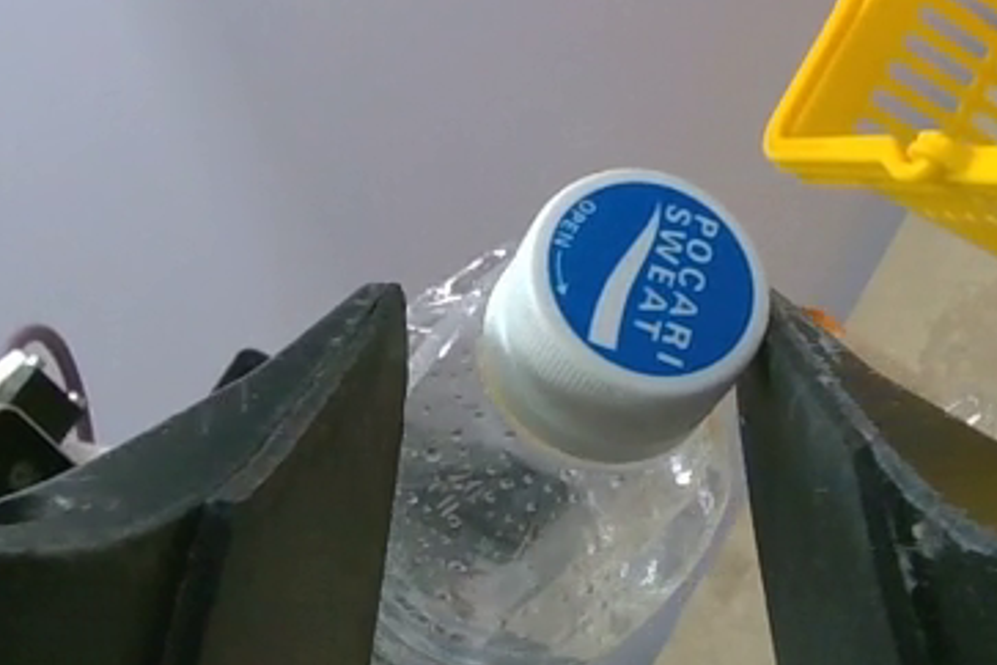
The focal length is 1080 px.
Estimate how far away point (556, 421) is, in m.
0.12
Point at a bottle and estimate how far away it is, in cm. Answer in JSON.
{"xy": [569, 457], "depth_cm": 13.7}
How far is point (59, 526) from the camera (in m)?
0.07
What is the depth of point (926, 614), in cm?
6.7
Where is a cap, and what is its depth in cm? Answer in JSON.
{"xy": [630, 300], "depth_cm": 12.0}
